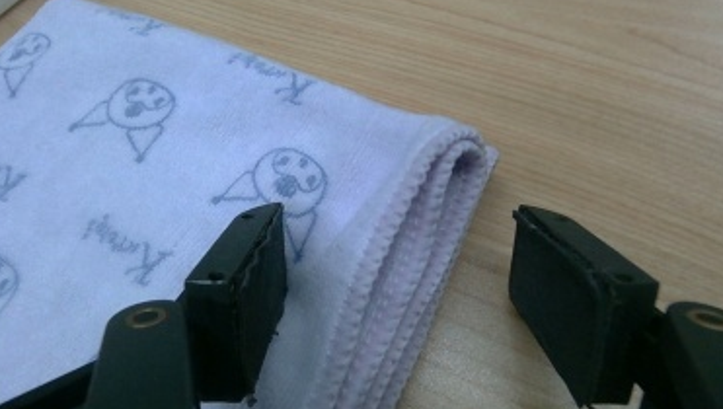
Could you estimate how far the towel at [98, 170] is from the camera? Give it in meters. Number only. 0.112
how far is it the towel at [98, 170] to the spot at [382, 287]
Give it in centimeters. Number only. 8.2
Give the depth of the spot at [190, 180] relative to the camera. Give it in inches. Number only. 4.2
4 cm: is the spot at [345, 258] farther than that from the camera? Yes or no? yes
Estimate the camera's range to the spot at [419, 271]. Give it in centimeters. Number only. 9.4
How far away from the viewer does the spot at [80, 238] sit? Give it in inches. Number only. 4.1
